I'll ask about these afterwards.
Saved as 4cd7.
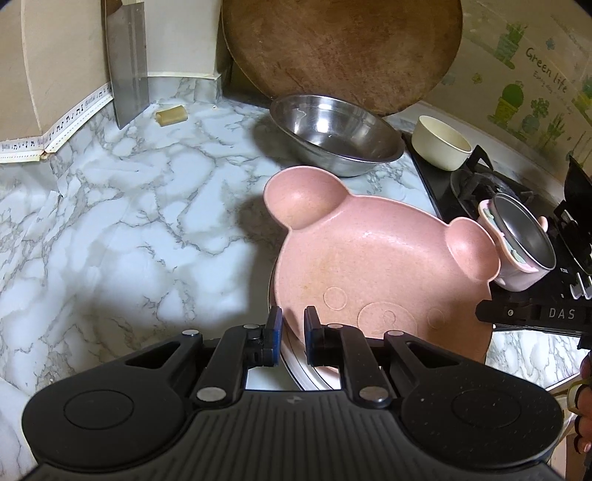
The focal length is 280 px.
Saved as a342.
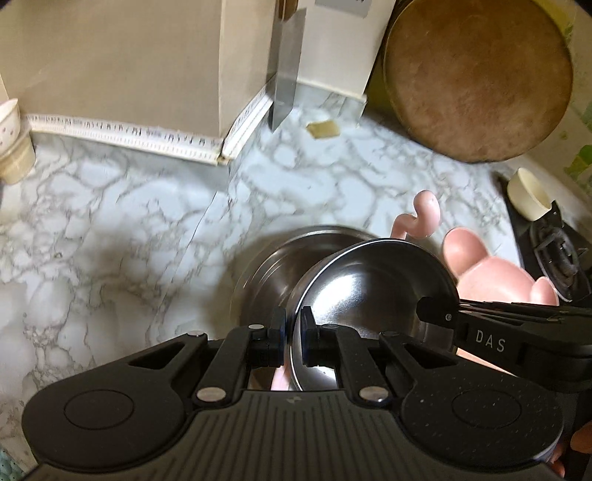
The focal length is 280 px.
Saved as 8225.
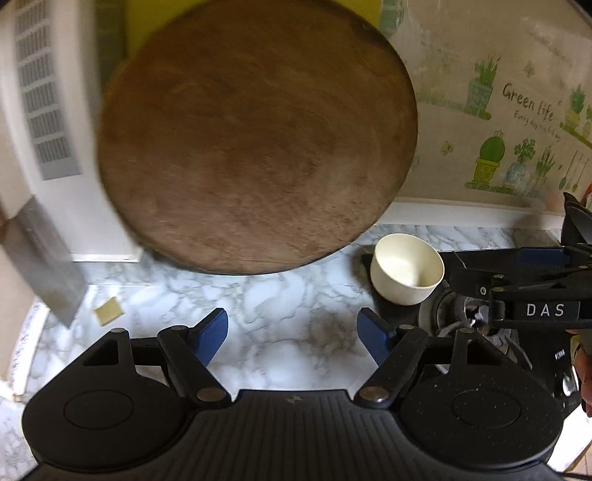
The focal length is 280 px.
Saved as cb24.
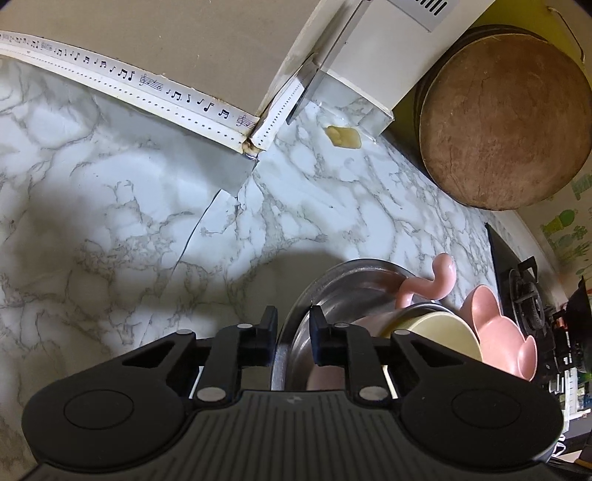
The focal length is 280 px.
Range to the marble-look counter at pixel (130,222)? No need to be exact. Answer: Depth: 18 centimetres.
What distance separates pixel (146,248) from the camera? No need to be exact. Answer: 18 centimetres or so.
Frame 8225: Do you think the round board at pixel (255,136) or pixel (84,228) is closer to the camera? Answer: The round board at pixel (255,136) is closer.
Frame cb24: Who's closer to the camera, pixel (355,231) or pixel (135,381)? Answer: That would be pixel (135,381).
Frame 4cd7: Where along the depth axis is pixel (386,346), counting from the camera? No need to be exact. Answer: It's about 9 centimetres away.
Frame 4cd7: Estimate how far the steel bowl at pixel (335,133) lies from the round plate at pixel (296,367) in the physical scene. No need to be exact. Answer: Just about 36 centimetres.
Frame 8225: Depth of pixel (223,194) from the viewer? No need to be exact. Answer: Somewhere near 31 centimetres.
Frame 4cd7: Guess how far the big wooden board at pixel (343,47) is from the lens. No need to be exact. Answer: 34 centimetres.
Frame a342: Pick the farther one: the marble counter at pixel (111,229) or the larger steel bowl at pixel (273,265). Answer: The marble counter is further.
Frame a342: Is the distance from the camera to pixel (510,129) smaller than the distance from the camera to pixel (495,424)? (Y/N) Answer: N
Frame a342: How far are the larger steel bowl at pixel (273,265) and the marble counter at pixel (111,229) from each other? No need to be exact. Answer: About 21 centimetres apart.
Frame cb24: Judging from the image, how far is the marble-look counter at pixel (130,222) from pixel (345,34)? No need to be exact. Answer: Around 30 centimetres.
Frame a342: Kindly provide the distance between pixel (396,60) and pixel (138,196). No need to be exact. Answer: Best guess: 42 centimetres.
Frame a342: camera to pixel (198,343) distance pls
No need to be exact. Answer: 9 centimetres.
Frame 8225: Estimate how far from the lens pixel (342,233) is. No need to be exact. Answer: I'd estimate 39 centimetres.
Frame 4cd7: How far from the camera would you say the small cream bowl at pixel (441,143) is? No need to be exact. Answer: Somewhere near 38 centimetres.
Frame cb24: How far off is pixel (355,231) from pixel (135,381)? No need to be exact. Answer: Roughly 26 centimetres in a straight line.
